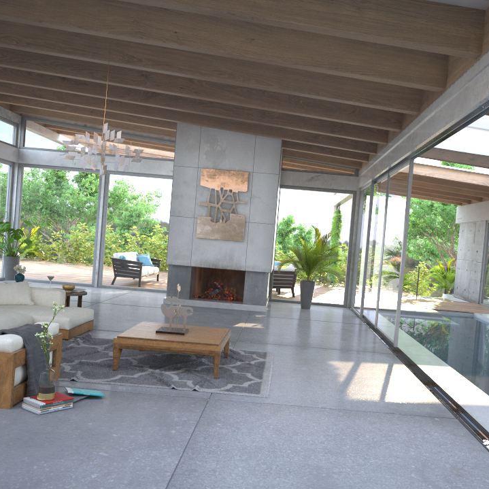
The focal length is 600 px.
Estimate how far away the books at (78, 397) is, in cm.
485.4
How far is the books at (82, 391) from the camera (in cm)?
495.3
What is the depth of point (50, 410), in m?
4.557
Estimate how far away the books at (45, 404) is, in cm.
456.7
